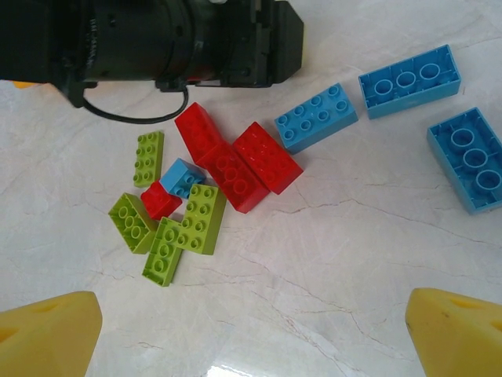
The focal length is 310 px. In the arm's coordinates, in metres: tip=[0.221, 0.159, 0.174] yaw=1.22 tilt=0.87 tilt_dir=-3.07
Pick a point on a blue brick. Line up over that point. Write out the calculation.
Blue brick: at (427, 78)
Spot straight below the gripper: (346, 294)
Gap right in the image ≈ 0.079 m
Gap up in the image ≈ 0.156 m
Image right, in the arm's axes = (cos(yaw), sin(yaw)) = (cos(1.22), sin(1.22)) = (0.344, 0.939)
Image up, in the arm's axes = (-sin(yaw), cos(yaw)) = (-0.939, 0.344)
Move = gap right × image right + gap up × image up = 0.079 × (0.344, 0.939) + 0.156 × (-0.939, 0.344) = (-0.119, 0.128) m
Goal = tip + move = (0.221, 0.159) + (-0.119, 0.128) = (0.102, 0.287) m
Length of the move = √((-0.119)² + 0.128²) = 0.175 m
Lined up to begin with (within 0.02 m)? 0.175 ≥ 0.02, so no
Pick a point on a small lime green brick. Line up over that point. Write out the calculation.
Small lime green brick: at (165, 255)
Spot straight below the gripper: (346, 294)
Gap right in the image ≈ -0.174 m
Gap up in the image ≈ 0.037 m
Image right, in the arm's axes = (cos(yaw), sin(yaw)) = (cos(1.22), sin(1.22)) = (0.344, 0.939)
Image up, in the arm's axes = (-sin(yaw), cos(yaw)) = (-0.939, 0.344)
Move = gap right × image right + gap up × image up = -0.174 × (0.344, 0.939) + 0.037 × (-0.939, 0.344) = (-0.095, -0.151) m
Goal = tip + move = (0.221, 0.159) + (-0.095, -0.151) = (0.126, 0.008) m
Length of the move = √((-0.095)² + (-0.151)²) = 0.178 m
Lined up to begin with (within 0.02 m)? 0.178 ≥ 0.02, so no
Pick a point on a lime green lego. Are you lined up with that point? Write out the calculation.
Lime green lego: at (129, 216)
Spot straight below the gripper: (346, 294)
Gap right in the image ≈ -0.214 m
Gap up in the image ≈ 0.079 m
Image right, in the arm's axes = (cos(yaw), sin(yaw)) = (cos(1.22), sin(1.22)) = (0.344, 0.939)
Image up, in the arm's axes = (-sin(yaw), cos(yaw)) = (-0.939, 0.344)
Move = gap right × image right + gap up × image up = -0.214 × (0.344, 0.939) + 0.079 × (-0.939, 0.344) = (-0.148, -0.174) m
Goal = tip + move = (0.221, 0.159) + (-0.148, -0.174) = (0.073, -0.015) m
Length of the move = √((-0.148)² + (-0.174)²) = 0.228 m
Lined up (within 0.02 m)? 0.228 ≥ 0.02, so no
